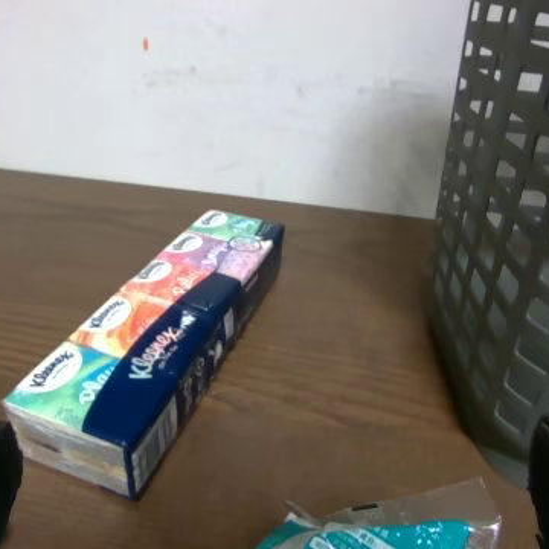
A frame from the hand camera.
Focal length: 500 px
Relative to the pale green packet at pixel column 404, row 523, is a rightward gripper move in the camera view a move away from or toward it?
Toward.

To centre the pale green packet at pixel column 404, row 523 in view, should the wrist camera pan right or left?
Right.

